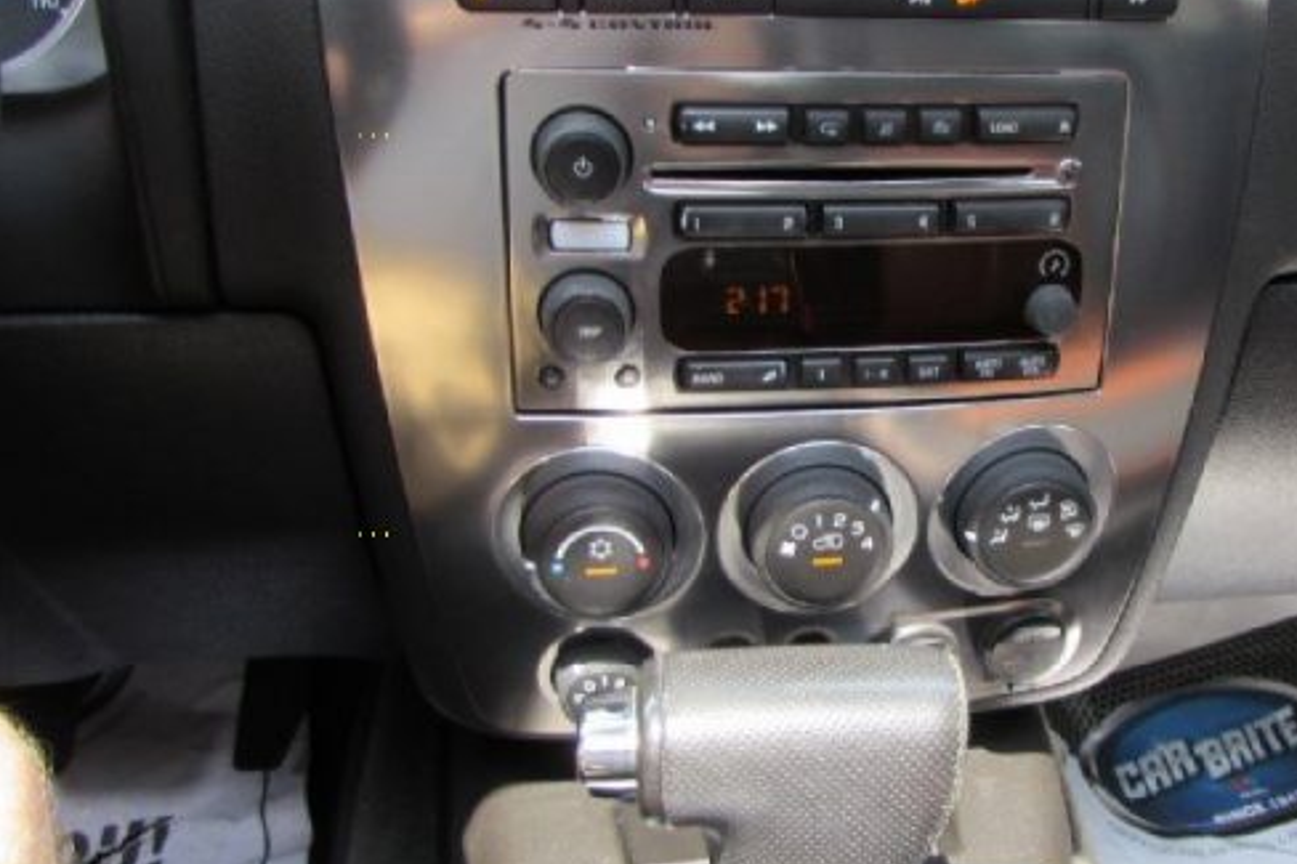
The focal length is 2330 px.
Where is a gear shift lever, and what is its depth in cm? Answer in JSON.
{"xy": [793, 796], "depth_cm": 67.4}
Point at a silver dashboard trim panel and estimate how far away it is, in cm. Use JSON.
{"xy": [466, 206], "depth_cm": 70.2}
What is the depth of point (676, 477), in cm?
75.8
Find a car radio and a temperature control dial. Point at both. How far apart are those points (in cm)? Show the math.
Car radio: at (809, 237), depth ≈ 72.7 cm
Temperature control dial: at (599, 543), depth ≈ 74.8 cm
Offset across the image ≈ 11.8 cm
Depth offset = 74.8 - 72.7 = 2.1 cm
Total distance = √(offset across the image² + depth offset²) = √(11.8² + 2.1²) = 12.0 cm
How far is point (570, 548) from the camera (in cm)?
74.7
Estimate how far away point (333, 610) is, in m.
0.847
